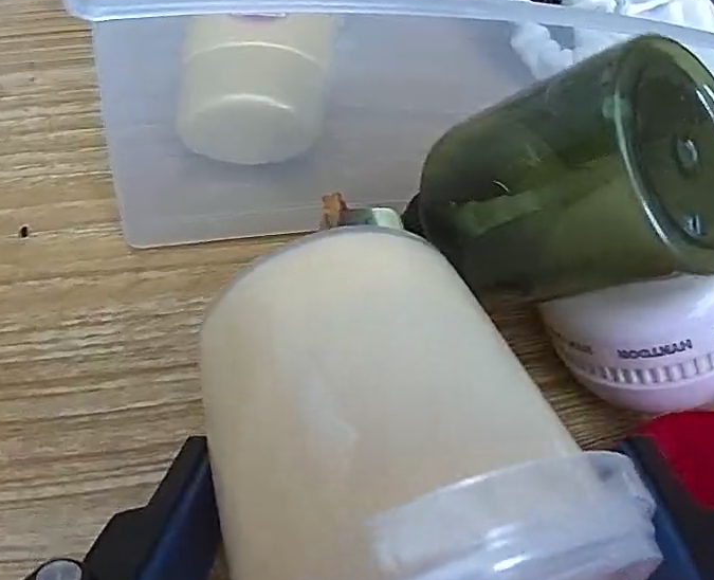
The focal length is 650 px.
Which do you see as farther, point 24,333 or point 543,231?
point 24,333

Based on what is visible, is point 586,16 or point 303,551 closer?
point 303,551

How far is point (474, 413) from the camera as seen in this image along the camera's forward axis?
81 mm

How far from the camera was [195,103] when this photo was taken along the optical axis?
4.89 inches

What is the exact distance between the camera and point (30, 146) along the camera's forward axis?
17.3 centimetres

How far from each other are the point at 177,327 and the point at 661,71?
0.382 ft

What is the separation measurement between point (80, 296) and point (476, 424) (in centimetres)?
10.9

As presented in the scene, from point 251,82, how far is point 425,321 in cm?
6.2

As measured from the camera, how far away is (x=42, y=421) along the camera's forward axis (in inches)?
5.06

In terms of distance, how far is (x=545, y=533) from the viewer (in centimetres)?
6.6

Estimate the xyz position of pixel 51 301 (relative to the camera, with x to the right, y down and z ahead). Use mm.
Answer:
(-75, 3, 146)

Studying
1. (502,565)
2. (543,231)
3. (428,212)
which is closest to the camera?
(502,565)

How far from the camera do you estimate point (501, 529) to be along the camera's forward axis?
65 millimetres

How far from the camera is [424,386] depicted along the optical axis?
84mm

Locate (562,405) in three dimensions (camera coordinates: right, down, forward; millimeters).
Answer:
(51, 30, 157)

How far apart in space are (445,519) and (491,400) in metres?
0.022

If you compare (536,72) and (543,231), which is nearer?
(543,231)

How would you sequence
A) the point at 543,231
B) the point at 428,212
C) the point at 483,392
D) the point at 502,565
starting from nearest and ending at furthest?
the point at 502,565
the point at 483,392
the point at 543,231
the point at 428,212

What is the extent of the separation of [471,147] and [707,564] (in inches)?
3.35

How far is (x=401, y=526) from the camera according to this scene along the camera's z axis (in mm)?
66

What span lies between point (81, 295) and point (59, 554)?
62 mm

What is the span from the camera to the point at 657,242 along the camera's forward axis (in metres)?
0.095

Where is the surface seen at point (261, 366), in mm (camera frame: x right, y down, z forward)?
(-14, 11, 93)
